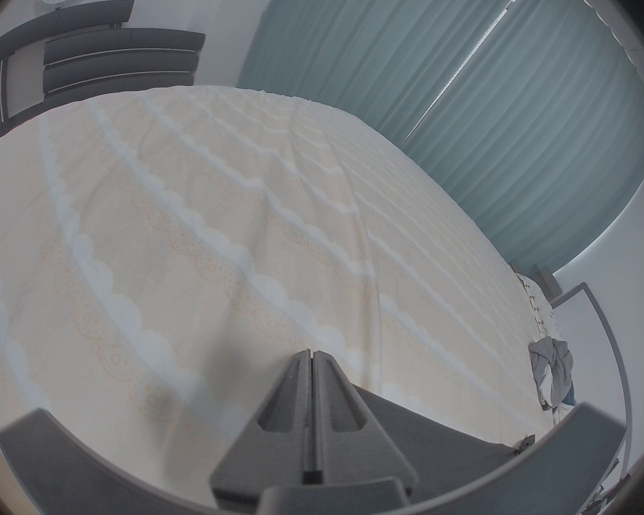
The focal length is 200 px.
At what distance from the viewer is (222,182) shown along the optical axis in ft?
0.555

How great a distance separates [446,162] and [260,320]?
162.7 cm

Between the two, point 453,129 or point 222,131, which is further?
point 453,129

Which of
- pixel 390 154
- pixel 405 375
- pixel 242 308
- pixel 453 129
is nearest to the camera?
pixel 242 308

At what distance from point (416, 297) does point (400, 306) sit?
39 mm

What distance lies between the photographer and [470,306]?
0.958ft

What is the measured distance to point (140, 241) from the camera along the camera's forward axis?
0.323ft

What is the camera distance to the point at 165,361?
0.075 m

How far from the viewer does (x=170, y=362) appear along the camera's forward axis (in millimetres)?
75

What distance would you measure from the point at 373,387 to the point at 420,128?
162.4 cm

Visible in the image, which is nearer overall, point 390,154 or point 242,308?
point 242,308

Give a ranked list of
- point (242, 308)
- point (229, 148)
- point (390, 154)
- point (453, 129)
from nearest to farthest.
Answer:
point (242, 308) → point (229, 148) → point (390, 154) → point (453, 129)

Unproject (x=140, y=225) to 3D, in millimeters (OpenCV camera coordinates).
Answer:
(-127, -23, 104)

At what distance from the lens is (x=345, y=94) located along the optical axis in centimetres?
127.3

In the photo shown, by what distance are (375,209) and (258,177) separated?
17.9 centimetres

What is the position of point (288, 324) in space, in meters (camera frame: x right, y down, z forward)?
(-0.022, 0.044, 0.124)

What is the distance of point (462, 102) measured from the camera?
0.951 meters

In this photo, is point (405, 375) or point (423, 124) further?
point (423, 124)

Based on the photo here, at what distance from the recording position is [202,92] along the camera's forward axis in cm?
25.0

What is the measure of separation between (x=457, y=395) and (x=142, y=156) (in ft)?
1.360

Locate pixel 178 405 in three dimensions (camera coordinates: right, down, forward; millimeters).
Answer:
(-69, 73, 66)

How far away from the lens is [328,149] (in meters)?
0.340

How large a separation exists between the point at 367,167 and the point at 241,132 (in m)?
0.274
